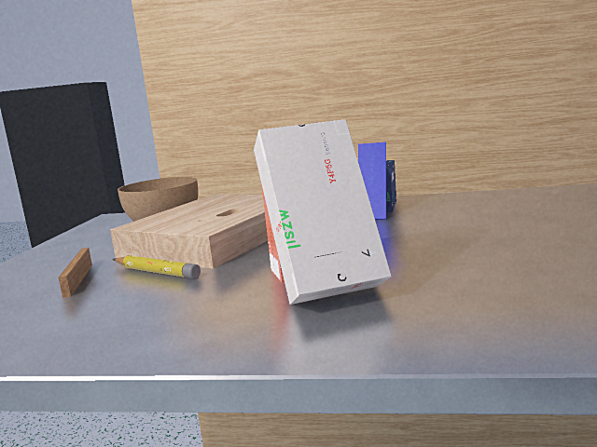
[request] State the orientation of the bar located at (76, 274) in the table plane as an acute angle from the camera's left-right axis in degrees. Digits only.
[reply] 81
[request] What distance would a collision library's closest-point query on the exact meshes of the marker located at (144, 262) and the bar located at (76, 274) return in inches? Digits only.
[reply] 1.1
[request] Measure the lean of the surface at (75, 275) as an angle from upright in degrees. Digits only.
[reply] 1
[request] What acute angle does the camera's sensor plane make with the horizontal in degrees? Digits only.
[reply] 76
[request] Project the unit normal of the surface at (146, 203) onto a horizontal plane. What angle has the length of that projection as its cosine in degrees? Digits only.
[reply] 7
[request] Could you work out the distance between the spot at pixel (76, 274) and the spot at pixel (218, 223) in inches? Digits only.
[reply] 6.8
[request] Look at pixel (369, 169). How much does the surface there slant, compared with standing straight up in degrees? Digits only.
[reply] 33
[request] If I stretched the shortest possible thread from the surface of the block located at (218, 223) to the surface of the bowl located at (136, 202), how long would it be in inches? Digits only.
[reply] 0.4
